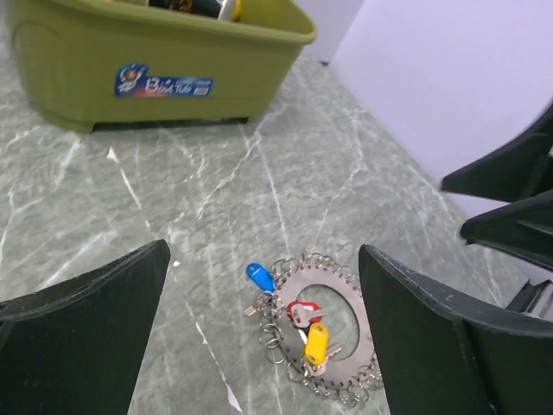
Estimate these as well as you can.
The real width of the yellow-orange key seen at <317, 337> is roughly two centimetres.
In the real scene, the yellow-orange key seen at <317, 337> and the small silver key seen at <302, 316> are separated by three centimetres, point to point.
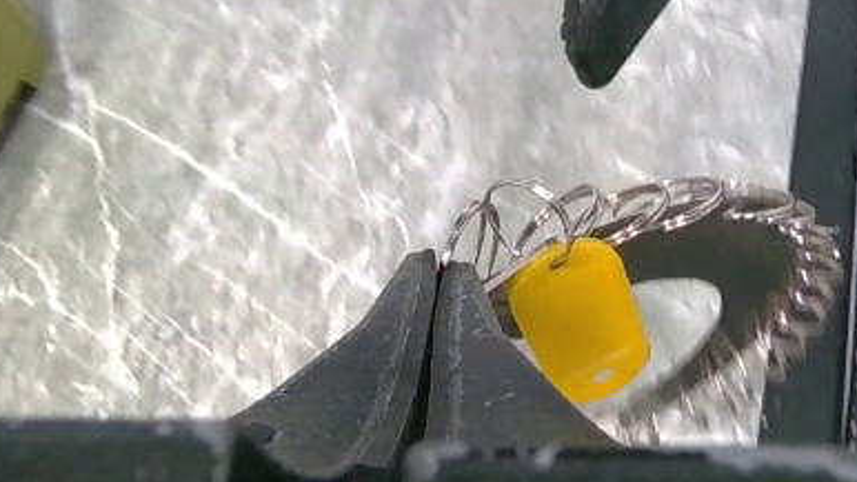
The real width of the yellow tag seen at <573, 303> is roughly two centimetres.
